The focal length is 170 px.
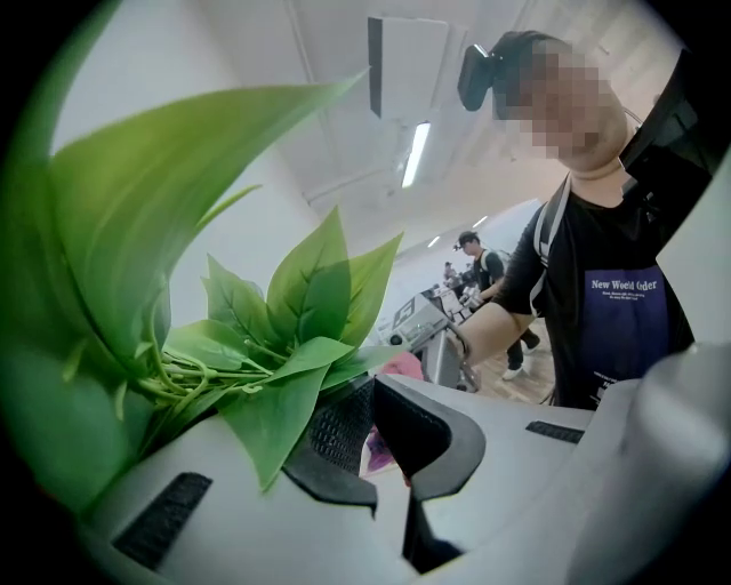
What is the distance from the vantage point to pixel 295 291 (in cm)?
10.2

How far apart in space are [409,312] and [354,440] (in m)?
0.195

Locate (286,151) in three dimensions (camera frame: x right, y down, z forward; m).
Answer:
(-0.901, -1.470, 1.404)

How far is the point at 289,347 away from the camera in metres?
0.109

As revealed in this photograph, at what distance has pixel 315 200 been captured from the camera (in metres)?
2.010

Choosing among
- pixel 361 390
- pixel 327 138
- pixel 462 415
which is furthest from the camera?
pixel 327 138

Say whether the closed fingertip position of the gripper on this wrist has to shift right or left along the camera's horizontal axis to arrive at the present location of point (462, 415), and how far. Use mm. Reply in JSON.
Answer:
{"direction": "right", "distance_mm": 29}

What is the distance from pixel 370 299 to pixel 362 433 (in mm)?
83

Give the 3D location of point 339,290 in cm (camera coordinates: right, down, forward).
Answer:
(-1.9, -0.1, 10.2)

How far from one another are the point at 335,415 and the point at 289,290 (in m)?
0.075

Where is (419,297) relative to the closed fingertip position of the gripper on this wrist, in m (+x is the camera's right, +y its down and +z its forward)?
(0.065, -0.044, 0.151)

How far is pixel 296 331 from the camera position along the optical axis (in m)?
0.106

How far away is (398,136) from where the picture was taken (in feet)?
5.441

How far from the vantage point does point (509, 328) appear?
30.0cm

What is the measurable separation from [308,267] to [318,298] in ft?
0.064

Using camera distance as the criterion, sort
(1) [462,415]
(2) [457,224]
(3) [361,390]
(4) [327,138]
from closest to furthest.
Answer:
(1) [462,415] < (3) [361,390] < (4) [327,138] < (2) [457,224]

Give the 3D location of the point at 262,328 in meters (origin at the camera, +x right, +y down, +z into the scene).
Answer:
(-0.078, 0.026, 0.109)

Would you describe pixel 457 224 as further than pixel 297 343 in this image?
Yes

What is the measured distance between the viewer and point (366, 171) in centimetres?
187.5

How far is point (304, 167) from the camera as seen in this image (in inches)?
67.48

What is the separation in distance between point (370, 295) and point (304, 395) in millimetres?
66

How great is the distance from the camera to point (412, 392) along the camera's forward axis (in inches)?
3.07

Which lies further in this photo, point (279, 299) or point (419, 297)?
point (419, 297)

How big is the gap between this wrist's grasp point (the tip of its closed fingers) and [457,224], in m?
4.719

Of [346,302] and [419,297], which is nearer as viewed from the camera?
[346,302]

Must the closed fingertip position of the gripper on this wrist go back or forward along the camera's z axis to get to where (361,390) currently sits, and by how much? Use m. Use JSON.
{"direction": "back", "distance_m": 0.023}

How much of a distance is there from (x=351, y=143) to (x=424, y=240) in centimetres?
271.2
